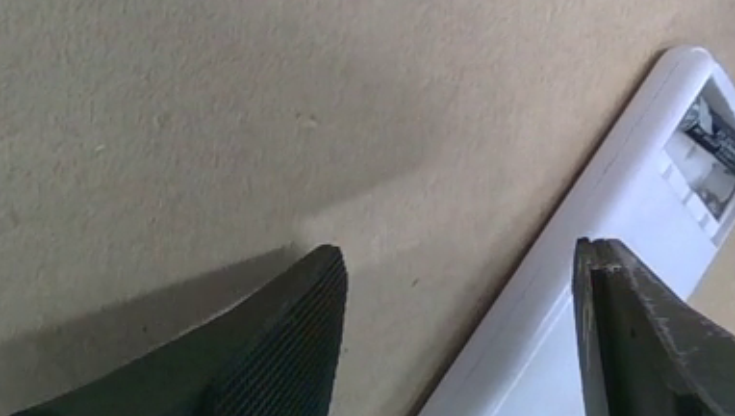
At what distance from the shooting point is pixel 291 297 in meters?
0.116

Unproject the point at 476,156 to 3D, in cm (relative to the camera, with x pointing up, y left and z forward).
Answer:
(1.1, -2.3, 17.5)

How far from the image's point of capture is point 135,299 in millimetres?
144

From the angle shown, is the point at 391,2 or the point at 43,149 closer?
the point at 43,149

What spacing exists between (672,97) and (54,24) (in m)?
0.131

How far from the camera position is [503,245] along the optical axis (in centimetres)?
19.1

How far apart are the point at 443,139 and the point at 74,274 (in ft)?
0.232

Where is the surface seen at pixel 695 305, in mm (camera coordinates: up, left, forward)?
(-32, -104, 255)

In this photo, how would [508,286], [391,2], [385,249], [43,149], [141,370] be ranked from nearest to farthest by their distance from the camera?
[141,370]
[43,149]
[391,2]
[385,249]
[508,286]

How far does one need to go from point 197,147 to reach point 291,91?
0.018m

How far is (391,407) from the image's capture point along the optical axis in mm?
191

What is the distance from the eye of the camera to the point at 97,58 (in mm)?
125

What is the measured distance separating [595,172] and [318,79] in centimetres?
7.8

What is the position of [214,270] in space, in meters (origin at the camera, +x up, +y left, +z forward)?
(-0.010, 0.025, 0.151)

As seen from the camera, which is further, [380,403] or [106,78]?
[380,403]

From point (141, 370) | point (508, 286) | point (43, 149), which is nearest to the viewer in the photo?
point (141, 370)

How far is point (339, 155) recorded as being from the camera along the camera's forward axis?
0.508ft

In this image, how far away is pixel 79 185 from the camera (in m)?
0.131

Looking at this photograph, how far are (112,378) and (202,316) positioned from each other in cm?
5.9

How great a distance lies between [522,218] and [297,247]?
5.8 centimetres

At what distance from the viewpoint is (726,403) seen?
0.075 m

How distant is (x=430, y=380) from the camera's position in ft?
0.638

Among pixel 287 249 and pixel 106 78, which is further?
pixel 287 249
